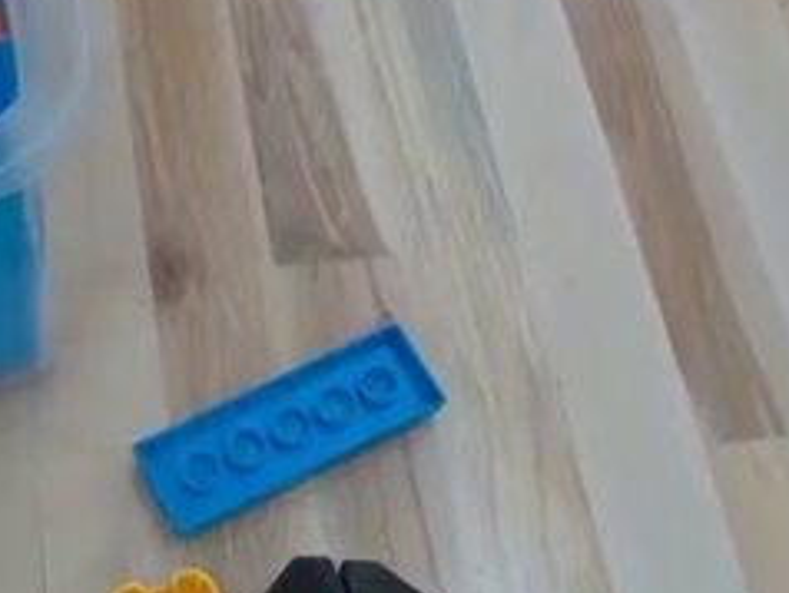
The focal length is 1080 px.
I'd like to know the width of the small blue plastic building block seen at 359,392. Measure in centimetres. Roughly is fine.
3 centimeters
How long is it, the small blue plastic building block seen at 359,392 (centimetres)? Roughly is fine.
10 centimeters
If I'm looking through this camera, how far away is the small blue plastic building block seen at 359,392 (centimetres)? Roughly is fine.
35 centimeters
